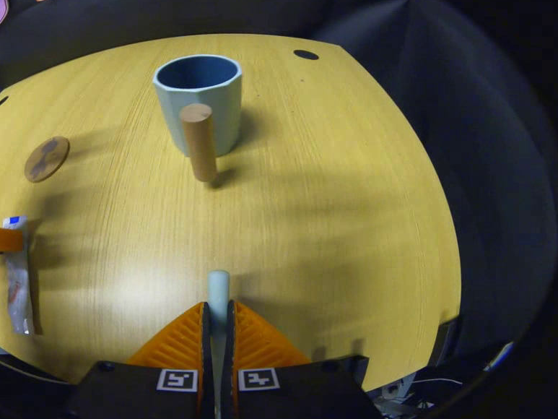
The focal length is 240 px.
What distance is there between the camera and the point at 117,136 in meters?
0.225

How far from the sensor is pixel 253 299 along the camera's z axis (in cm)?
18.2

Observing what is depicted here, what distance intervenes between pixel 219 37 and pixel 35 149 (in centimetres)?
48.8

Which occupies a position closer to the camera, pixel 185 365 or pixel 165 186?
pixel 185 365

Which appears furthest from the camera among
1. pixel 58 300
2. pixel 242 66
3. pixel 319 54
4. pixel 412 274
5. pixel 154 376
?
pixel 319 54

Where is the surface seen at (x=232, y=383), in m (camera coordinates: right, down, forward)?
(-0.012, 0.074, 0.062)

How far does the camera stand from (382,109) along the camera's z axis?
343 millimetres

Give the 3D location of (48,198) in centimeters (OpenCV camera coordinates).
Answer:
(-26.7, -1.6, 17.0)

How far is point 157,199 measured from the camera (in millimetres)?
203

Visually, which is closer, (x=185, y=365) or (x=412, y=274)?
(x=185, y=365)

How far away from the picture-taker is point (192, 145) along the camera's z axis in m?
0.150

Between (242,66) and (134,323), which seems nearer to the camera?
(134,323)

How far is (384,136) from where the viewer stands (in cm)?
30.6

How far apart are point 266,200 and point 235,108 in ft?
0.339

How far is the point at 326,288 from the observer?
19.8cm

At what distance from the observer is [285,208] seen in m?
0.224

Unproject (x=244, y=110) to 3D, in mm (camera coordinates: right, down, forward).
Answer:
(-39, -147, 276)

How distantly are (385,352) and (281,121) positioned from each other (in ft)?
1.076

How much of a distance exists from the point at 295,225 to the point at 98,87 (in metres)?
0.425

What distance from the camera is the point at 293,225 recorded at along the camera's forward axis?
21.8 centimetres

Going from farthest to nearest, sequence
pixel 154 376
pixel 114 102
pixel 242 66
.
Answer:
pixel 242 66, pixel 114 102, pixel 154 376

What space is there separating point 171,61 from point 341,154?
0.221 m

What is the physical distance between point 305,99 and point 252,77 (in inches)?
3.82
